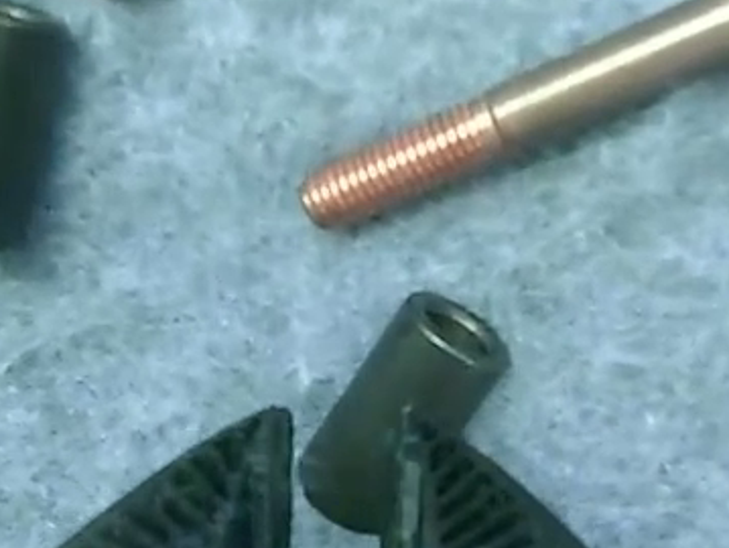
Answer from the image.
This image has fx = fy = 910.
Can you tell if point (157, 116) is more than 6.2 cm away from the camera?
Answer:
Yep.
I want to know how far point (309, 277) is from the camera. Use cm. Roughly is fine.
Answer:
14
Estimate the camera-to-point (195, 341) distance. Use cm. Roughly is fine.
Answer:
15
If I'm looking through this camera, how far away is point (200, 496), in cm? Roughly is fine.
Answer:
11
